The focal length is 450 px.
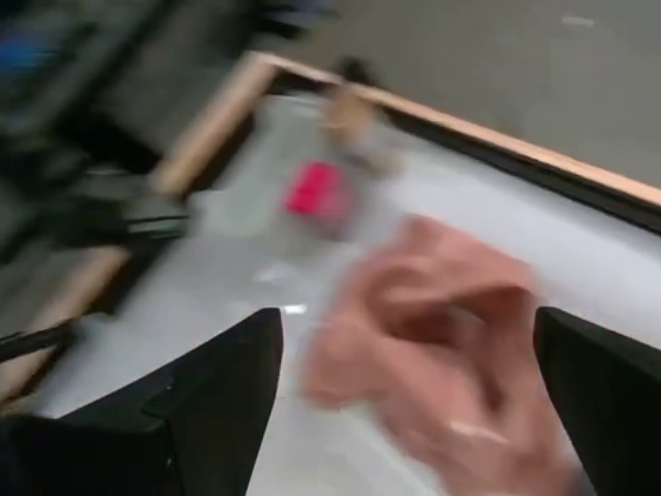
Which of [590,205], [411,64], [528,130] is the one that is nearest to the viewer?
[590,205]

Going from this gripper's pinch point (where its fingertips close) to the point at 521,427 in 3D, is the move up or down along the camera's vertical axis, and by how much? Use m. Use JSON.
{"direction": "down", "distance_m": 0.107}

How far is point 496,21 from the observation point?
5.824 ft

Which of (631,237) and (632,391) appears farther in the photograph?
(631,237)

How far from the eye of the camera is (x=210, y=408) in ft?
0.232

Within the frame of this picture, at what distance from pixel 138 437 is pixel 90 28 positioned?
2506mm

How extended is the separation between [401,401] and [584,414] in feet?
1.110

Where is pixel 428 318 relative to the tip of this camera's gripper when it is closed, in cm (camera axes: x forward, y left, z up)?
(27.3, -6.5, -4.2)

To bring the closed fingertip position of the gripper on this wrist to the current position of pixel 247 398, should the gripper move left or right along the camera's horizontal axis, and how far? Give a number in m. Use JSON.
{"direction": "left", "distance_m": 0.036}

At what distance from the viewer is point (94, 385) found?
0.711 metres

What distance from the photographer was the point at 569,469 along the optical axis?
13.14 inches

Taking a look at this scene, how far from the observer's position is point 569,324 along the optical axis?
88 mm

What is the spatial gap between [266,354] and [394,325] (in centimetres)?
28.5

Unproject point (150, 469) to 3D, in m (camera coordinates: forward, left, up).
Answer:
(0.057, 0.022, -0.027)

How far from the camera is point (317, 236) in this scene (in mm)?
602

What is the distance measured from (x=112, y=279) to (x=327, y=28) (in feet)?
6.489

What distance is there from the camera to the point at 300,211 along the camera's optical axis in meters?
0.527

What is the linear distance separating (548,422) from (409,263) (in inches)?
6.80

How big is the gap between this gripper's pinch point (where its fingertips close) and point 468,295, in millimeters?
221

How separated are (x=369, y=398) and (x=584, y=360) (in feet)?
1.303

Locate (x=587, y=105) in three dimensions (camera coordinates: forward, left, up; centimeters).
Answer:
(139.7, -84.9, 47.2)

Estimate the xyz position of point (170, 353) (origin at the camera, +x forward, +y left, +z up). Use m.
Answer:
(0.654, 0.225, -0.149)

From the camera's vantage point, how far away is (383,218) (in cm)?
55.5

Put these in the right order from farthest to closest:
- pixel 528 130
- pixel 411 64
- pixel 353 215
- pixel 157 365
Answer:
pixel 411 64 > pixel 528 130 > pixel 157 365 > pixel 353 215

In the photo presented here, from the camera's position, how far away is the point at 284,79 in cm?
78.3

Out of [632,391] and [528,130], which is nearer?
[632,391]

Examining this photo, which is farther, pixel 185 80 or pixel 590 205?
pixel 185 80
